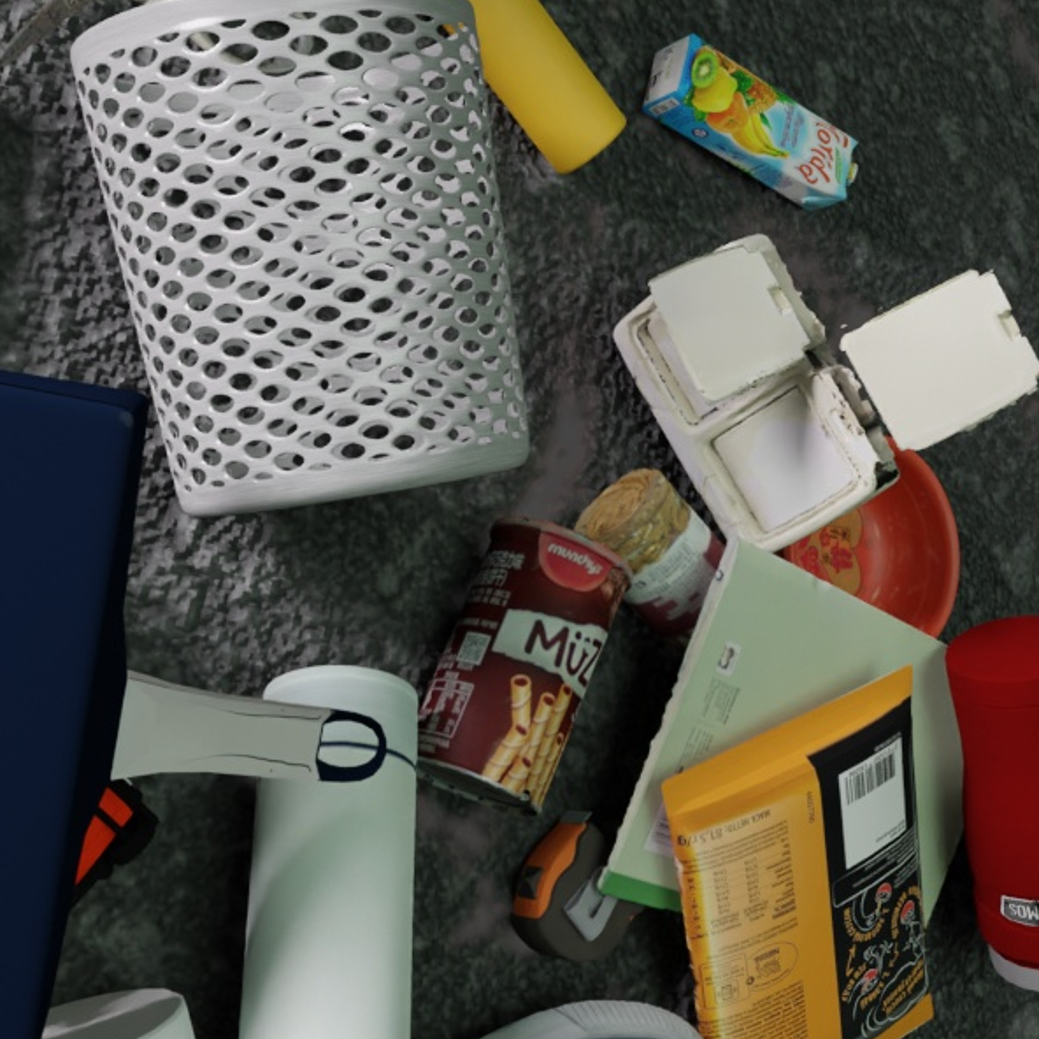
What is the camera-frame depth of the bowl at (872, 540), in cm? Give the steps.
Opposite edges: (781, 551), (942, 634)
Physical size across the view ≈ 10.0 cm
Size in pixels = √((942 - 781)² + (634 - 551)²) = 181 px
Focal length ≈ 1610 px
Depth = focal length × physical size / size in pixels = 1610 × 10.0 / 181 = 89.0 cm
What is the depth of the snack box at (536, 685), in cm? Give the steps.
Opposite edges: (567, 528), (463, 793)
Physical size across the view ≈ 13.0 cm
Size in pixels = √((567 - 463)² + (793 - 528)²) = 285 px
Depth = focal length × physical size / size in pixels = 1610 × 13.0 / 285 = 73.4 cm
